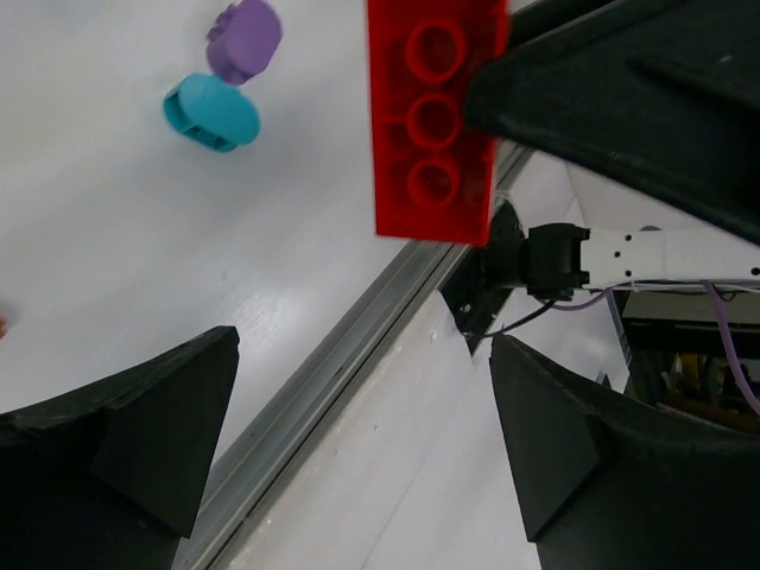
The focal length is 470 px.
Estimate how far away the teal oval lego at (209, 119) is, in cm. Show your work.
Physical size ≈ 4.7 cm
Edges: (198, 142), (227, 84)
Size in the image = √((227 - 198)² + (142 - 84)²) = 65 px
Distance = focal length × physical size / size in the image = 470 × 4.7 / 65 = 34.0 cm
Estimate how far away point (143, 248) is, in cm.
33.0
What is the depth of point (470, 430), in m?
0.618
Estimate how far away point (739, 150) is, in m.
0.101
